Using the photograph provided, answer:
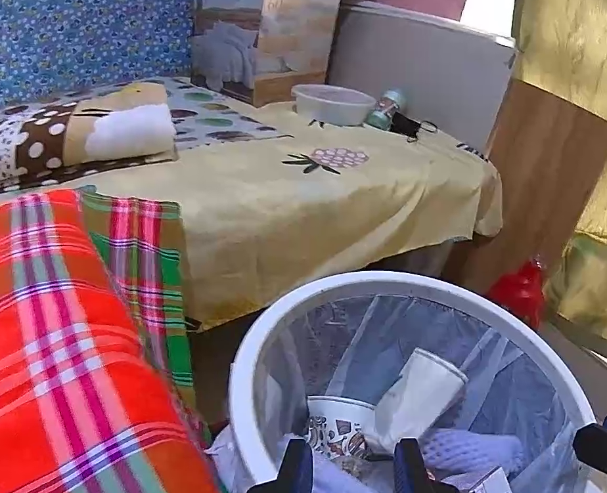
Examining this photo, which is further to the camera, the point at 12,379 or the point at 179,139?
the point at 179,139

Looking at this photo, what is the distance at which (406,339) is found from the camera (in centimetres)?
32.6

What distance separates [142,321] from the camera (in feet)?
1.24

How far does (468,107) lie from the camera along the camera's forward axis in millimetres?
977

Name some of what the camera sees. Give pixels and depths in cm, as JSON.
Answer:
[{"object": "round white plastic trash bin", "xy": [257, 346], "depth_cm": 22.9}, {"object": "patterned paper cup", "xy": [339, 421], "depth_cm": 30.4}]

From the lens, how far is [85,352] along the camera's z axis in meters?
0.20

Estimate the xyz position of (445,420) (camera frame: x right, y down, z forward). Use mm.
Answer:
(125, 152, 319)

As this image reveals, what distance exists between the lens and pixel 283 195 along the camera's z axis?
0.62 metres

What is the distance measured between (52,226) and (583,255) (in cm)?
104.2

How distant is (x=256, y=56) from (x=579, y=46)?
0.83 meters

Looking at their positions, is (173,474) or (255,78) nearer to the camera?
(173,474)

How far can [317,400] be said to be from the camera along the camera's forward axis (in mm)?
321

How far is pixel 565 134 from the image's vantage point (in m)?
0.78

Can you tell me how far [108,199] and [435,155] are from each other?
70.7 cm

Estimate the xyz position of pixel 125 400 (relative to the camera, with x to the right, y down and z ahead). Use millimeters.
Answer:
(-91, 71, 178)

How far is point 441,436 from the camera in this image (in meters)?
0.28

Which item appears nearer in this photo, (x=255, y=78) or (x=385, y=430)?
(x=385, y=430)

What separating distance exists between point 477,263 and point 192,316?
80.0cm
